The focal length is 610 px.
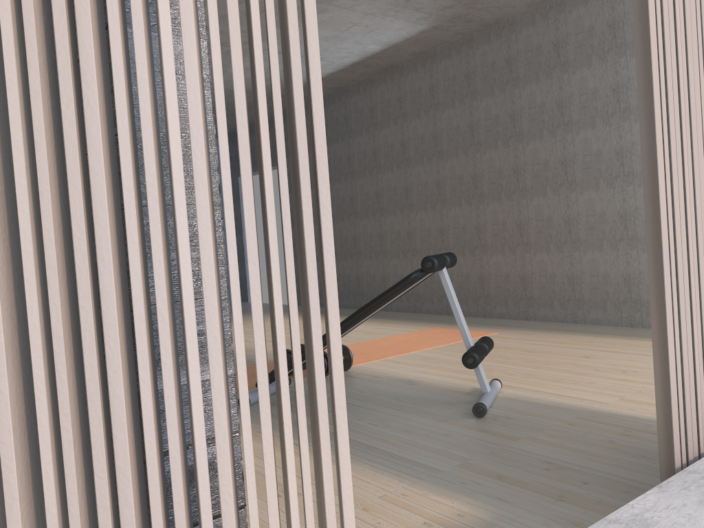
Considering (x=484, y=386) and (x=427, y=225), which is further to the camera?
(x=427, y=225)

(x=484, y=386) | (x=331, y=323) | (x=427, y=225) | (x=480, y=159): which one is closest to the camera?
(x=331, y=323)

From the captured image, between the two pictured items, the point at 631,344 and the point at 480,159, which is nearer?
the point at 631,344

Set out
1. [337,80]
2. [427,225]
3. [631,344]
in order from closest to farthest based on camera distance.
[631,344], [427,225], [337,80]

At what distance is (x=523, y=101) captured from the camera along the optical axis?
5485 mm

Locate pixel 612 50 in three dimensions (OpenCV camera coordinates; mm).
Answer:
(2047, -1679, 4795)

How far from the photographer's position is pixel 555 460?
219cm

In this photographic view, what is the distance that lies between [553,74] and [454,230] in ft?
5.84

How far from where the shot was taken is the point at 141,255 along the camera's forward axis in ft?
2.26

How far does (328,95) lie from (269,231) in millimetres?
7345

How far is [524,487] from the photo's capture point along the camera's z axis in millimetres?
1978

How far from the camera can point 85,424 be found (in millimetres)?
677

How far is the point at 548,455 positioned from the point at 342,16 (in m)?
4.15

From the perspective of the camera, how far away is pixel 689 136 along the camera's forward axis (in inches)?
58.6

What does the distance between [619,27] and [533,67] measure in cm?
81

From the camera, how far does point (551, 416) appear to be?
8.86 feet

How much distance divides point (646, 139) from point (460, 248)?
4.80 meters

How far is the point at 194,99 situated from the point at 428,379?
3061mm

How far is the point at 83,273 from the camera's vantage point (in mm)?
641

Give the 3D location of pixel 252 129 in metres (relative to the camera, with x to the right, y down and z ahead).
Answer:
(-1.54, -2.08, 9.46)

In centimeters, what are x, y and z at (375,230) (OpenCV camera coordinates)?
(28, -40, 729)

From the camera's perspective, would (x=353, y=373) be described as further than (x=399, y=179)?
No

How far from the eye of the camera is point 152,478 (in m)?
0.68
